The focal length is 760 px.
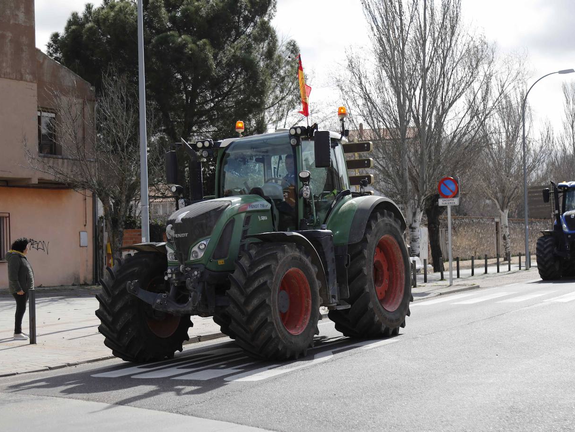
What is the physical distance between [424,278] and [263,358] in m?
15.6

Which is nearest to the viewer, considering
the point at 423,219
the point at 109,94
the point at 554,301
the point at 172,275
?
the point at 172,275

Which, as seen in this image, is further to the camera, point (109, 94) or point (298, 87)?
point (298, 87)

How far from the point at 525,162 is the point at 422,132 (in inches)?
299

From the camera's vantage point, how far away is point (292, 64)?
32437mm

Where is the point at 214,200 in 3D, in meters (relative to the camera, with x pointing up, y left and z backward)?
(0.18, 0.87, -9.04)

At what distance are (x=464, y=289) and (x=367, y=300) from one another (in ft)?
37.8

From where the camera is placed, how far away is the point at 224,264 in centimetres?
886

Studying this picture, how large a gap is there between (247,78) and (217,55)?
1439mm

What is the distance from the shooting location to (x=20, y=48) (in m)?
24.7

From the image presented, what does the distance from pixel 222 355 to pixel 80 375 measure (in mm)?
1914

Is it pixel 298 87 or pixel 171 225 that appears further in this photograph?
pixel 298 87

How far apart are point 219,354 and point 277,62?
22826 mm

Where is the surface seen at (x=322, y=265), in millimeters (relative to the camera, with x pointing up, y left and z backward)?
(-610, -428, -9295)

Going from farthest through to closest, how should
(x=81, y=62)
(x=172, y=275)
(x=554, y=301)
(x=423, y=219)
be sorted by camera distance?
(x=423, y=219)
(x=81, y=62)
(x=554, y=301)
(x=172, y=275)

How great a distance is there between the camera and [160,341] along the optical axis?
31.3 ft

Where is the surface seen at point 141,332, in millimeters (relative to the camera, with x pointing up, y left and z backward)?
(-1415, 1779, -9242)

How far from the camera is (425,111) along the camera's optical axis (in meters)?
26.4

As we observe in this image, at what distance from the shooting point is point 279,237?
880 centimetres

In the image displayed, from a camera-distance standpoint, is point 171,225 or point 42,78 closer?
point 171,225

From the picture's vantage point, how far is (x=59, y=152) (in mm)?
26157

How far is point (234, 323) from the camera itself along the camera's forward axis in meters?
8.31

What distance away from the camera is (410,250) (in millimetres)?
26967
